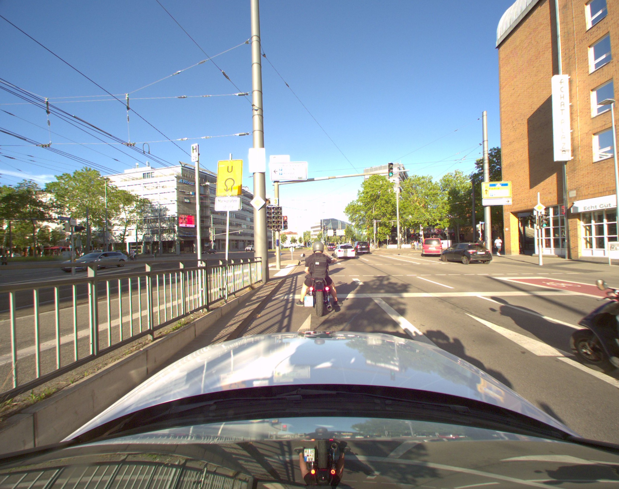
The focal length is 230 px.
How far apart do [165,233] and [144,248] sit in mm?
8889

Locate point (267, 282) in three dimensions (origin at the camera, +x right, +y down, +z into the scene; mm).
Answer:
(-1741, 1450, 8666)

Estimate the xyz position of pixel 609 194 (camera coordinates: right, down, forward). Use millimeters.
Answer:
(17508, -2814, 13728)

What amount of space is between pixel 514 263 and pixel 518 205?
7674 mm

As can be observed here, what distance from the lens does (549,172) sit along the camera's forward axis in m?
17.3

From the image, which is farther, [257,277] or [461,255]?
[461,255]

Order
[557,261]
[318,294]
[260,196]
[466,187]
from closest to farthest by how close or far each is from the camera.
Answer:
1. [318,294]
2. [260,196]
3. [557,261]
4. [466,187]

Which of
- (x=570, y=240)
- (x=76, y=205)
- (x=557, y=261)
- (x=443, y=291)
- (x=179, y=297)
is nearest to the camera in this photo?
(x=179, y=297)

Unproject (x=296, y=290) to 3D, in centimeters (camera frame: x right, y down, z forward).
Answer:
(-60, 156, 773)

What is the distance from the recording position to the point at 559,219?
800 inches

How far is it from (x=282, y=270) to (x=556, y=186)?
20556 millimetres

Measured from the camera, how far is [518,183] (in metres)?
20.0

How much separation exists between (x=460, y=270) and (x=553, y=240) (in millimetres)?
11146

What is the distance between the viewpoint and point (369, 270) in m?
13.1

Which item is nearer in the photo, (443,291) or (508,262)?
(443,291)

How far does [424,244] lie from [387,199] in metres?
37.1

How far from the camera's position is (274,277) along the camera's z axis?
10.7m

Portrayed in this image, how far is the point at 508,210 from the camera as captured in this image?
21.1 meters

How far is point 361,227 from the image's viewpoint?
2721 inches

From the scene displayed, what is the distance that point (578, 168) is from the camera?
50.1ft

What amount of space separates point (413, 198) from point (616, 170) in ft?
165

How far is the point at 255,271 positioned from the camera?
7181 millimetres

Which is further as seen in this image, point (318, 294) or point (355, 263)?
point (355, 263)
